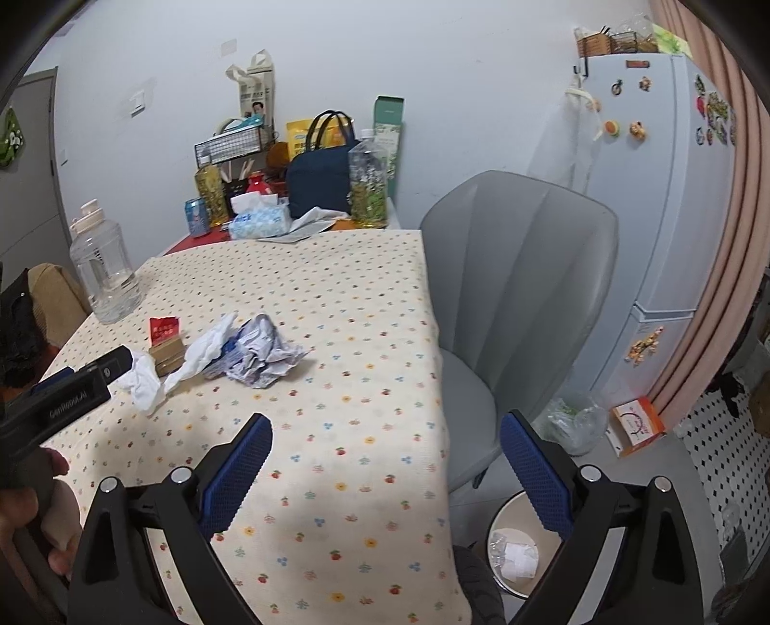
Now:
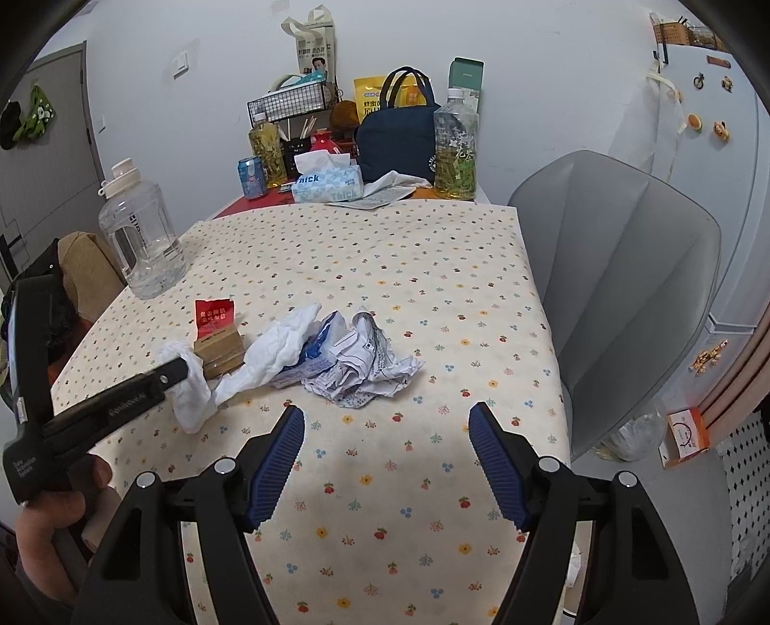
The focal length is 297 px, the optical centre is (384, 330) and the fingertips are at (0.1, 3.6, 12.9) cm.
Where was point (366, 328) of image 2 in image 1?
[265, 326]
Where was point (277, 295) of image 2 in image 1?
[213, 315]
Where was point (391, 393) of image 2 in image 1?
[284, 372]
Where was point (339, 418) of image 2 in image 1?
[251, 396]
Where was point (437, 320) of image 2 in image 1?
[331, 324]
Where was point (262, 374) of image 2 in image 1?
[196, 365]
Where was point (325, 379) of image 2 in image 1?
[239, 366]
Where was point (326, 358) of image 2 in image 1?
[239, 350]
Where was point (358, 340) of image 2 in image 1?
[260, 334]
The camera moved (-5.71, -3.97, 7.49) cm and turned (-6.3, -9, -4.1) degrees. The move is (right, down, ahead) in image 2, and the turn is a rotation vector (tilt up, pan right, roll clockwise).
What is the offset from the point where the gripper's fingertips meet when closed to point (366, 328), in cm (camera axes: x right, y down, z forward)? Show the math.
Match in image 1: (265, 326)
Lens distortion: too large to triangulate
Depth by eye ≈ 20.6 cm
Right of the camera = (x − centre x) × depth / focal length = (366 − 384) × 20.6 / 297 = -1.2 cm
Down from the camera = (y − centre y) × depth / focal length = (328 − 330) × 20.6 / 297 = -0.1 cm
From the fingertips = (right, down, depth) − fingertips = (-1.2, -0.1, 20.6) − (0.1, 3.6, 12.9) = (-1.3, -3.7, 7.7) cm
Would the fingertips close on that exact spot? no
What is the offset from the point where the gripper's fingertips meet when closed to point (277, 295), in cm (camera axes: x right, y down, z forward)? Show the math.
Match in image 1: (213, 315)
Lens distortion: too large to triangulate
Depth by eye ≈ 33.4 cm
Right of the camera ≈ -12.6 cm
Down from the camera ≈ -4.1 cm
From the fingertips = (right, down, depth) − fingertips = (-12.6, -4.1, 33.4) − (0.1, 3.6, 12.9) = (-12.7, -7.7, 20.5) cm
Would the fingertips close on that exact spot? no
